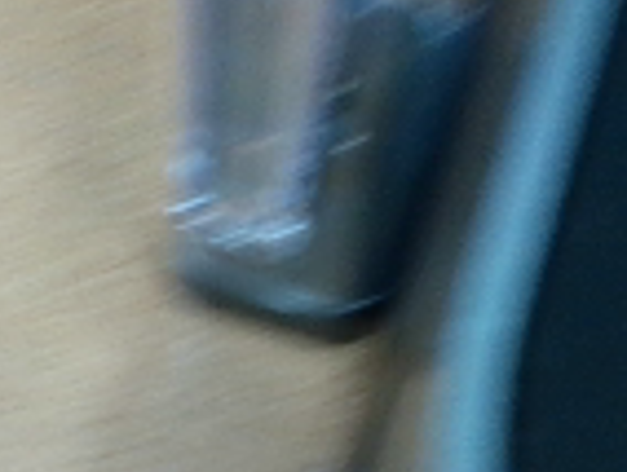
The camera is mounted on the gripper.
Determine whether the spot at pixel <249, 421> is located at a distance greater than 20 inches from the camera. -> No.
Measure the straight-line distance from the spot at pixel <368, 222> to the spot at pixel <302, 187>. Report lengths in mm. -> 120 millimetres.
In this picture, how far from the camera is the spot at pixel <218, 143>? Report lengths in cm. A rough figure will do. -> 27 centimetres.
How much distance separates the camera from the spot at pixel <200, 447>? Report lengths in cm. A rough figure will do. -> 43 centimetres.
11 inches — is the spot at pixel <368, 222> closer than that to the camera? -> No.
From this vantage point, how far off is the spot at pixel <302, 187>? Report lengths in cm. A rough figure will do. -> 27 centimetres.
